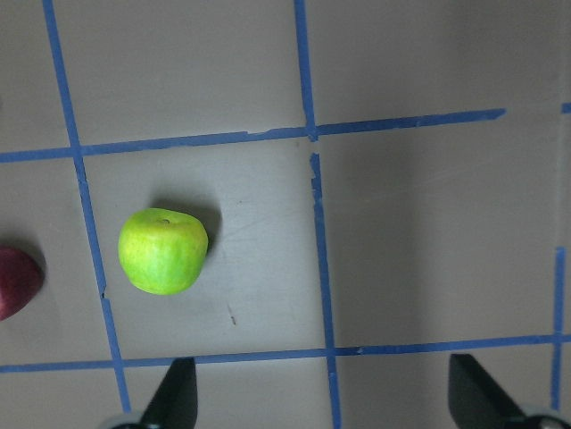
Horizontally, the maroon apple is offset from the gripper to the left.
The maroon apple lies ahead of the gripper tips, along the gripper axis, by 25.3 centimeters.
